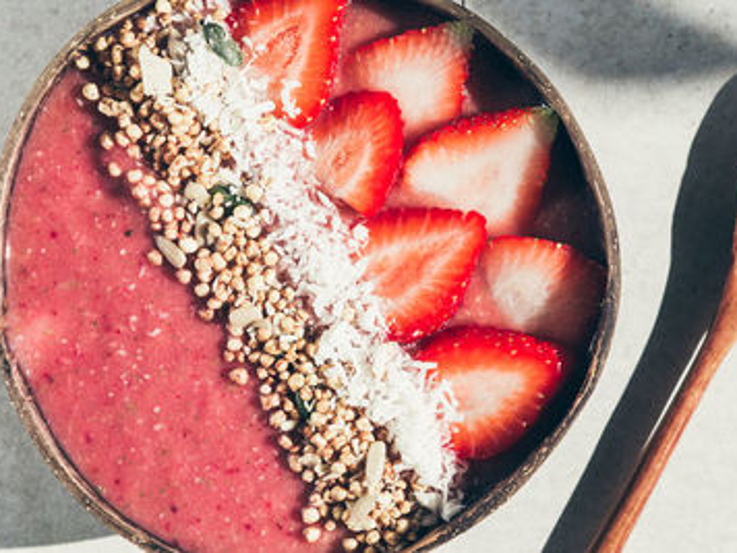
the camera and the red strawberry at 483,166 less than 10 centimeters apart?
a. Yes b. No
b. No
Under 20 centimeters from the camera, the surface at 520,402?
a. No b. Yes
a. No
I want to know how far the surface at 704,15 is from the camera.
a. 17.3 centimeters b. 28.9 centimeters
b. 28.9 centimeters
